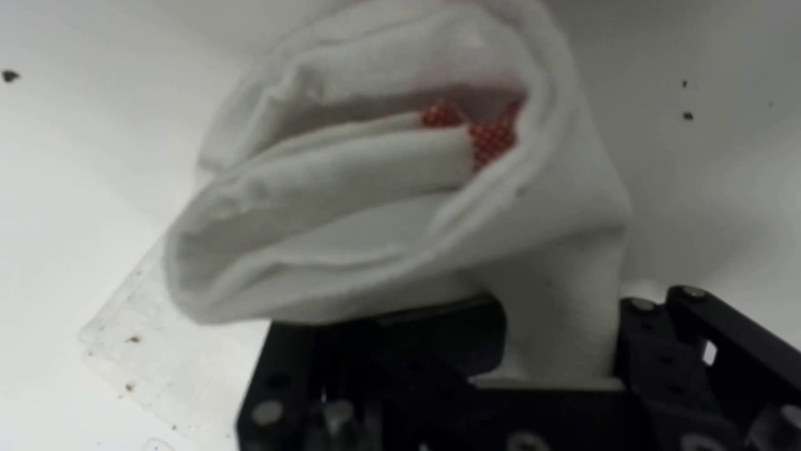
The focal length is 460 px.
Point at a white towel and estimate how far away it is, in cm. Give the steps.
Location: (346, 224)
Edges: (209, 134), (628, 205)
Apparent size = sqrt((628 - 209)^2 + (205 - 134)^2) = 425 px
True size: about 13.5 cm
Distance from the camera = focal length * true size / apparent size = 460 * 13.5 / 425 = 14.6 cm
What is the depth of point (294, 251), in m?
0.134
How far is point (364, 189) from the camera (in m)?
0.132
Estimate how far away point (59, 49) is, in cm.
15.1
